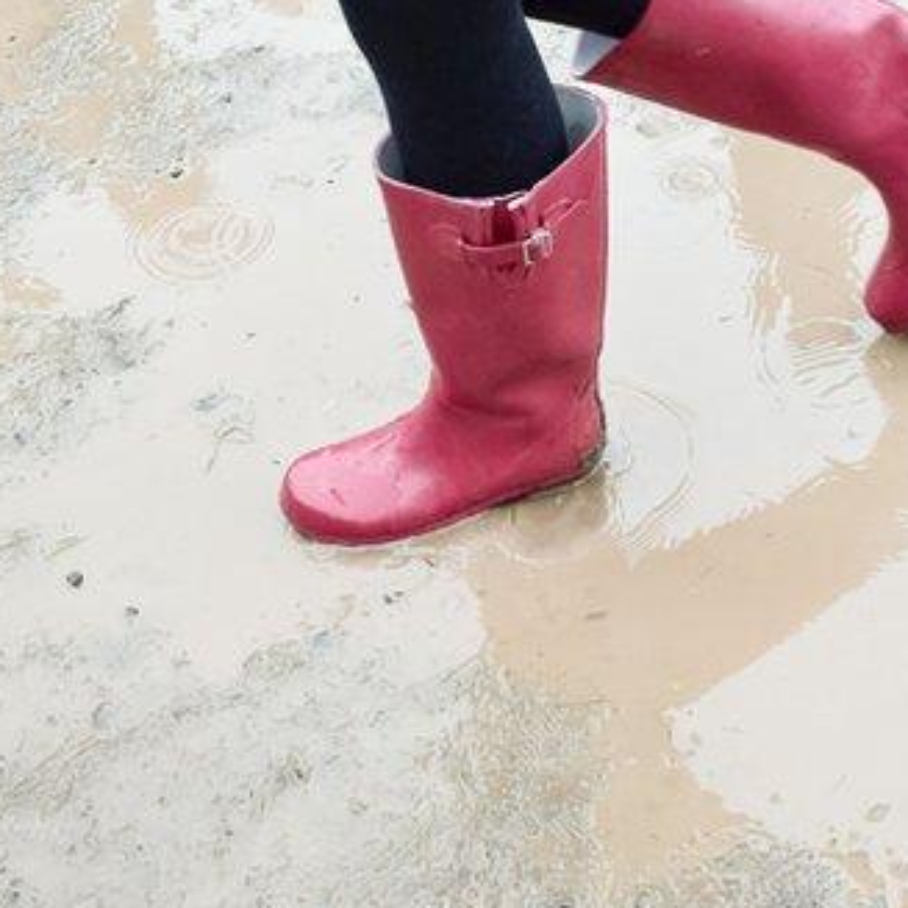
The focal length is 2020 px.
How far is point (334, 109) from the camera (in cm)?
190.2
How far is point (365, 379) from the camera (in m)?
1.63
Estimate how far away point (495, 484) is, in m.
1.48
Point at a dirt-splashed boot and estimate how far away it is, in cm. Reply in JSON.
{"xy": [831, 93], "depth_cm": 146.1}
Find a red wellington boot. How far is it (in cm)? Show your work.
Location: (484, 356)
Opposite edges: (390, 540), (601, 106)
Span in the image = sqrt((601 - 390)^2 + (540 - 106)^2) = 483 px
Actual span ≈ 34.1 cm
Distance from the camera = focal length * actual span / span in the image = 2020 * 34.1 / 483 = 142.6 cm
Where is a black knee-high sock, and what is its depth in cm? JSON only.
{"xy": [448, 56], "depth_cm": 124.8}
